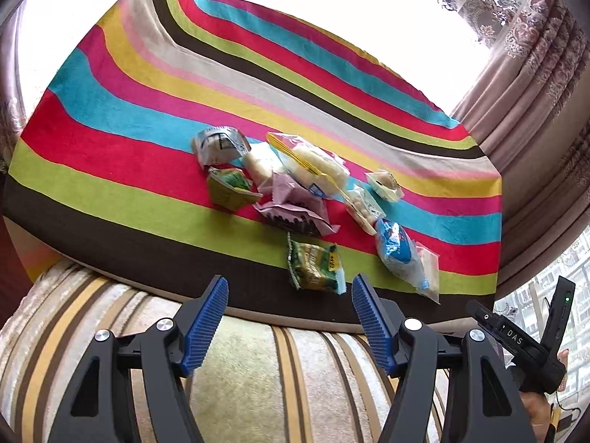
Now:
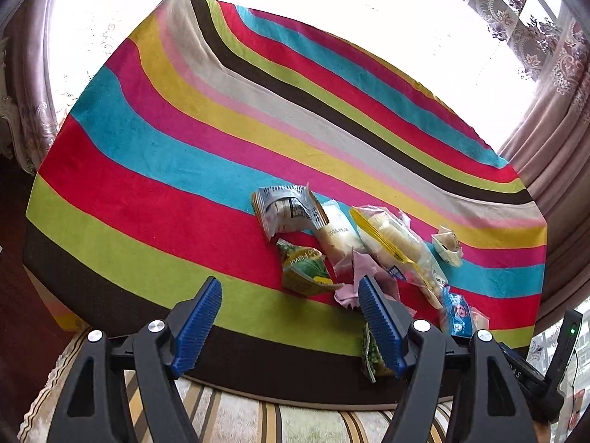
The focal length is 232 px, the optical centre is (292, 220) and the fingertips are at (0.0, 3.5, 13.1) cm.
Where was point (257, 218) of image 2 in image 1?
[195, 155]
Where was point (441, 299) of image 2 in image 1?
[375, 226]
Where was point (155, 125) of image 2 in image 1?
[116, 93]
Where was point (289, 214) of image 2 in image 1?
[219, 147]
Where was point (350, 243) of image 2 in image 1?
[272, 168]
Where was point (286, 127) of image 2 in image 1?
[228, 89]
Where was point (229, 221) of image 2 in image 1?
[171, 158]
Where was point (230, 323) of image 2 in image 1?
[164, 232]
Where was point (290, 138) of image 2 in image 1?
[230, 98]
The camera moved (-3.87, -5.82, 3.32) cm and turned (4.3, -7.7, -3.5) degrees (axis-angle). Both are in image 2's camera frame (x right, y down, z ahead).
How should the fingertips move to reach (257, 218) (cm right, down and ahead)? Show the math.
Same point in image 1: (195, 155)
Lens distortion: too large to triangulate
Depth ≈ 22.2 cm
Right of the camera = (x - centre x) · depth / focal length = (257 - 292) · 22.2 / 232 = -3.3 cm
Down from the camera = (y - centre y) · depth / focal length = (218 - 220) · 22.2 / 232 = -0.2 cm
From the fingertips = (right, down, depth) - fingertips = (-3.3, -0.2, 22.2) - (0.0, 3.5, 13.1) = (-3.3, -3.7, 9.1) cm
If I closed now, would that point be between the fingertips? no
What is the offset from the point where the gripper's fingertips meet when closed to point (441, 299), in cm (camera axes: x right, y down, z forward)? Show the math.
Same point in image 1: (375, 226)
Lens distortion: too large to triangulate
Depth ≈ 22.1 cm
Right of the camera ≈ 17.6 cm
Down from the camera ≈ 9.4 cm
From the fingertips = (right, down, depth) - fingertips = (17.6, 9.4, 22.1) - (0.0, 3.5, 13.1) = (17.6, 5.9, 9.0) cm
If I closed now, would that point be between the fingertips? no
